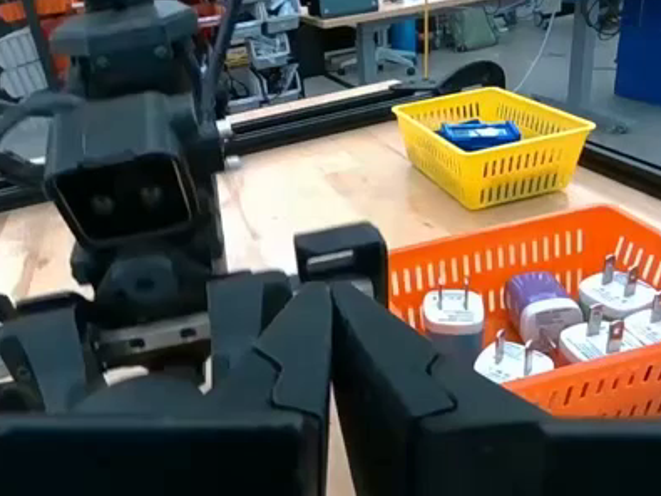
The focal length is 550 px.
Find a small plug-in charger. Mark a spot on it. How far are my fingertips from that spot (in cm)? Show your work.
Where the fingertips would meet: pixel (324, 303), depth ≈ 10.9 cm
Small plug-in charger: pixel (614, 289), depth ≈ 27.5 cm
Forward = object depth - fingertip depth = 27.5 - 10.9 = 16.6 cm
Right of the fingertips ≈ 16.4 cm
Down from the fingertips ≈ 2.1 cm
Straight-line distance = √(forward² + right² + down²) = √(16.6² + 16.4² + 2.1²) = 23.4 cm
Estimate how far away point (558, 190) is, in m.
0.446
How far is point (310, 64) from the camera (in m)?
3.434
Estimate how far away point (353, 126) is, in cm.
66.8
